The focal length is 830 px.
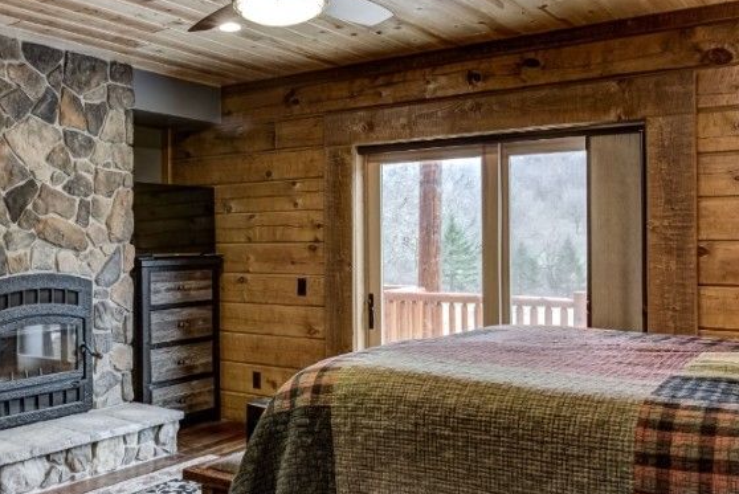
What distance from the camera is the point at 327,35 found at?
4691 mm

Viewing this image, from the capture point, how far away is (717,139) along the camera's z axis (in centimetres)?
456

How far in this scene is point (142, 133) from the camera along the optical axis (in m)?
6.24

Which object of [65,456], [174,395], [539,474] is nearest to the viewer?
[539,474]

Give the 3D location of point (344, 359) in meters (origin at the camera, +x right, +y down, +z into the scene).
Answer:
(-0.09, 0.35, 2.64)

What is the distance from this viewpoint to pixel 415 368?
2.52 metres

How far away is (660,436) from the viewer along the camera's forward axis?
6.98ft

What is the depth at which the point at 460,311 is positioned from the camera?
5.32 metres

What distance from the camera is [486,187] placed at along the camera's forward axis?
5200 mm

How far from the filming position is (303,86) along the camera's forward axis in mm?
5712

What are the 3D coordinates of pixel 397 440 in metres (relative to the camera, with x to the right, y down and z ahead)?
(0.07, 0.53, 2.36)

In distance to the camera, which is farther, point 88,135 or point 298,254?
point 298,254

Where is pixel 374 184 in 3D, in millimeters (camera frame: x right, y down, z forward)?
(4, -412, 5601)

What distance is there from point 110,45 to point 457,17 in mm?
1950

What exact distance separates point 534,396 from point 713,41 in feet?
9.59

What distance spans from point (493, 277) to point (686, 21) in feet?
5.49

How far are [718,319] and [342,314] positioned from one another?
2.13 metres

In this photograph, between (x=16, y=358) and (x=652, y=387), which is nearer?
(x=652, y=387)

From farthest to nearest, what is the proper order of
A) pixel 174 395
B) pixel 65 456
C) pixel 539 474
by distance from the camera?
pixel 174 395
pixel 65 456
pixel 539 474

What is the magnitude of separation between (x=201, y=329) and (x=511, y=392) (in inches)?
155

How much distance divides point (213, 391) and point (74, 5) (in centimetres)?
317

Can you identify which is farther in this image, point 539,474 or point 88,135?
point 88,135

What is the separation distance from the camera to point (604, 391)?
2.32 m
